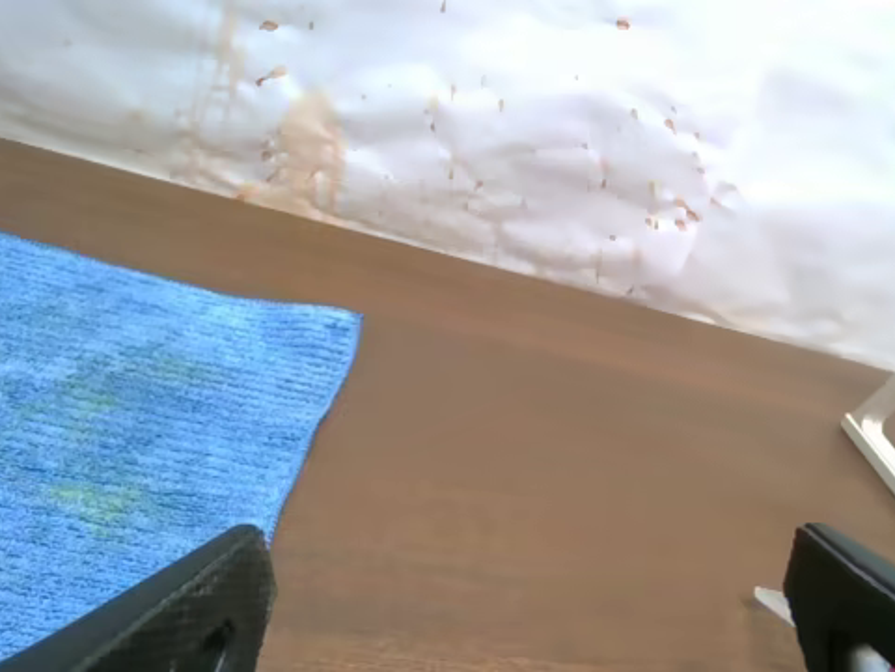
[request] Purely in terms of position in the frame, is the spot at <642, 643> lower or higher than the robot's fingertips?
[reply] In the frame, the spot at <642, 643> appears lower than the robot's fingertips.
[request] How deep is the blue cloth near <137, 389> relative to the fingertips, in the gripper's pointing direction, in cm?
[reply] 18.9 centimeters in the pointing direction.
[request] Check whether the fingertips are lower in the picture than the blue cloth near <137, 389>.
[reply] Yes.
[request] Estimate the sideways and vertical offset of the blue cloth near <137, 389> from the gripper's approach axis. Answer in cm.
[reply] Shift 21.3 centimeters left and 9.2 centimeters down.
